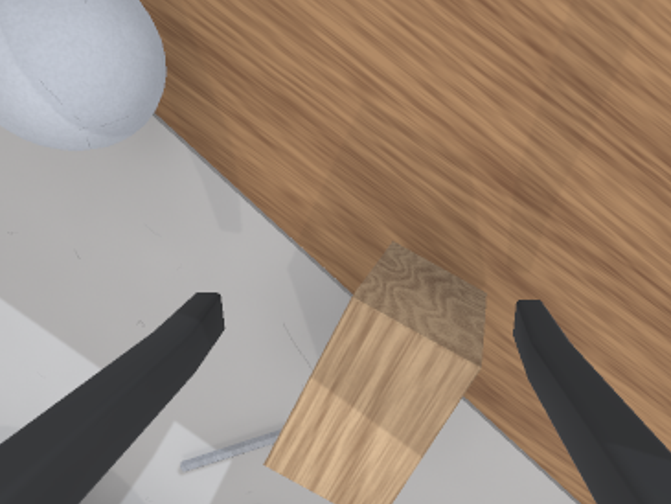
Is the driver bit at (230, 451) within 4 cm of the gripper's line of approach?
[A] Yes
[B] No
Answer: [B] No
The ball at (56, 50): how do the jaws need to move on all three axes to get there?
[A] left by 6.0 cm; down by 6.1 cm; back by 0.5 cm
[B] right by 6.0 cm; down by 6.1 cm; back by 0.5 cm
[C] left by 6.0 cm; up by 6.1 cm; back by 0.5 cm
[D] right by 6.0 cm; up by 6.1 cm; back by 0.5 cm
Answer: [C] left by 6.0 cm; up by 6.1 cm; back by 0.5 cm
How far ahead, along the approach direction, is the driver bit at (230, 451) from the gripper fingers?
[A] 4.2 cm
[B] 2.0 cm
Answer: [B] 2.0 cm
